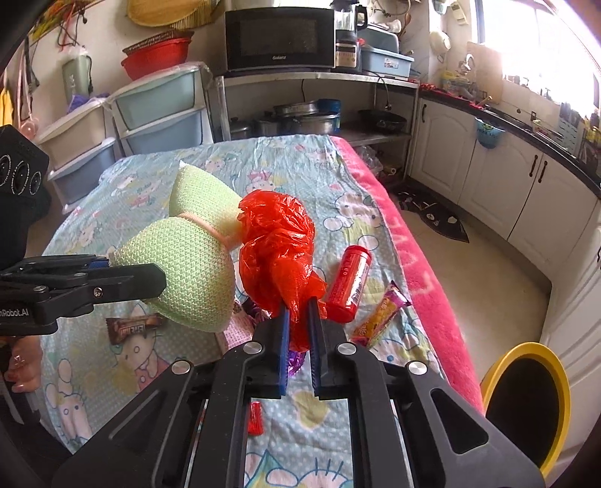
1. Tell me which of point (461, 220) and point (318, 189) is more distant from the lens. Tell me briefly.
It would be point (461, 220).
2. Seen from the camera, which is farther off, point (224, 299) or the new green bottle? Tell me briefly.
No new green bottle in view, so I can't say.
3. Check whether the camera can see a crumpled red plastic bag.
yes
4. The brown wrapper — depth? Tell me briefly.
I'd say 197 millimeters.
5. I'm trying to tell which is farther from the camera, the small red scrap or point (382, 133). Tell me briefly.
I'd go with point (382, 133).
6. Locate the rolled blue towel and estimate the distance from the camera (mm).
There isn't a rolled blue towel in this view.
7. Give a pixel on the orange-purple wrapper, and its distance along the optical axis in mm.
(379, 315), 199 millimeters
